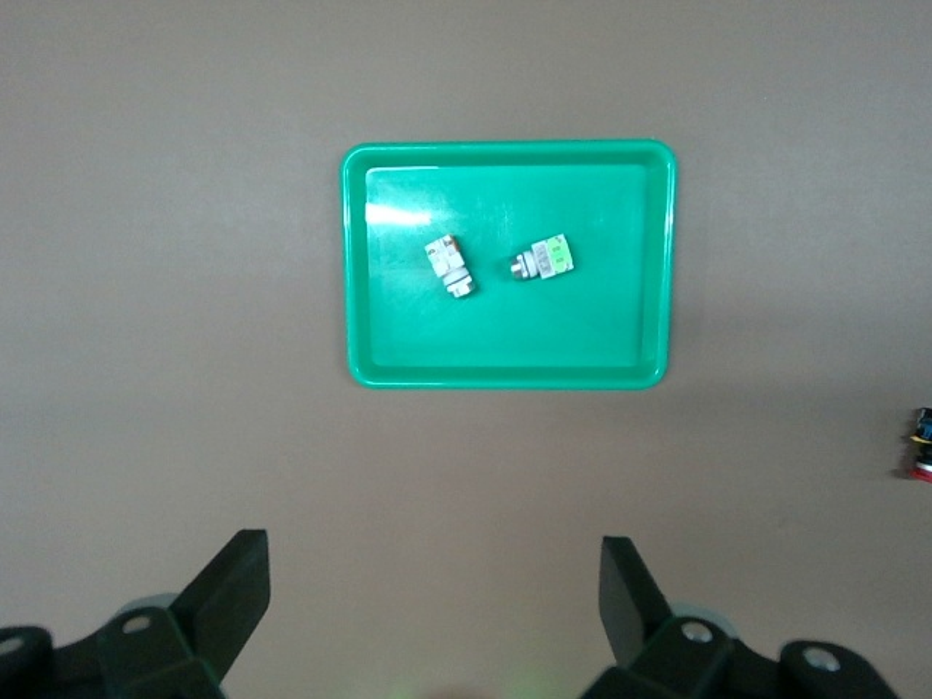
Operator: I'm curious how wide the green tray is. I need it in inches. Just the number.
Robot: 13.1
